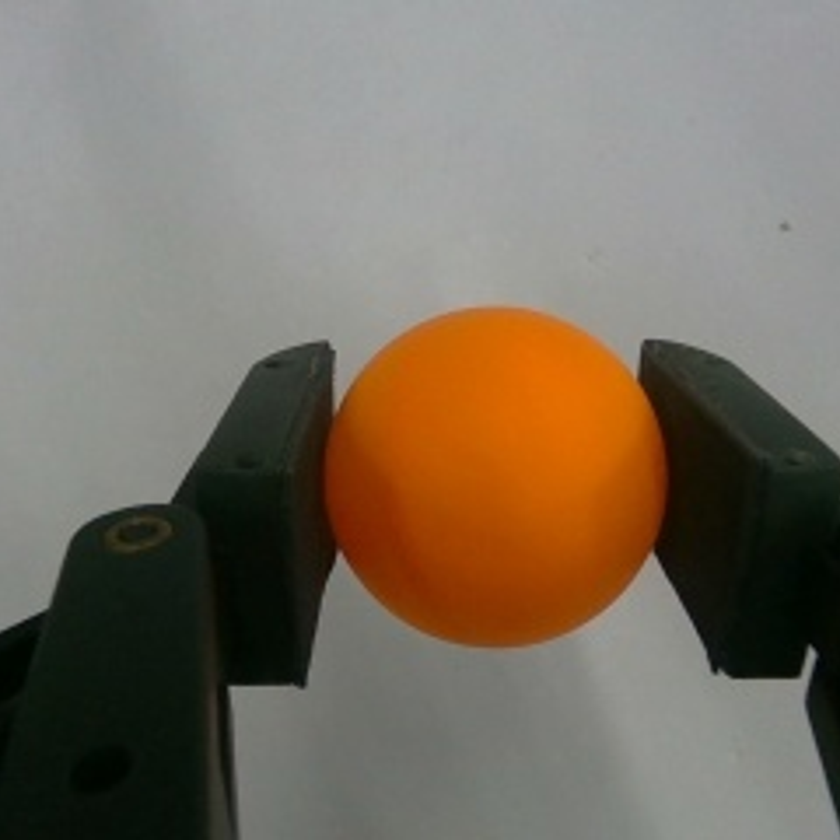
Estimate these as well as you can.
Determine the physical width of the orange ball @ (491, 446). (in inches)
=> ~1.6 in
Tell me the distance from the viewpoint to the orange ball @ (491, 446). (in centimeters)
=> ~8.5 cm
